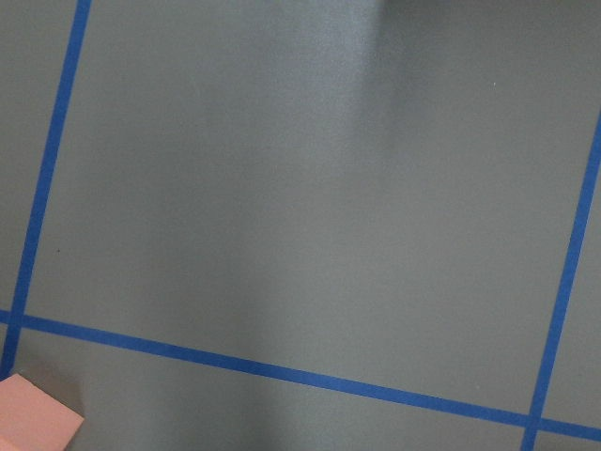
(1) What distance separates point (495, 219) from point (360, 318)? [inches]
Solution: 5.0 inches.
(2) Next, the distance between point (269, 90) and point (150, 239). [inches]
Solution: 5.6 inches.
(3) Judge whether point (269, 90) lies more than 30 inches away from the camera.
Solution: No.
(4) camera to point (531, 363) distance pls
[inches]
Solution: 13.1 inches.
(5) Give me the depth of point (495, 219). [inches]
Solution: 13.0 inches.
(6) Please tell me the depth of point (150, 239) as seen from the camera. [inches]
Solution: 12.7 inches.
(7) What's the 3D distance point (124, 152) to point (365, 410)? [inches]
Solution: 10.5 inches.
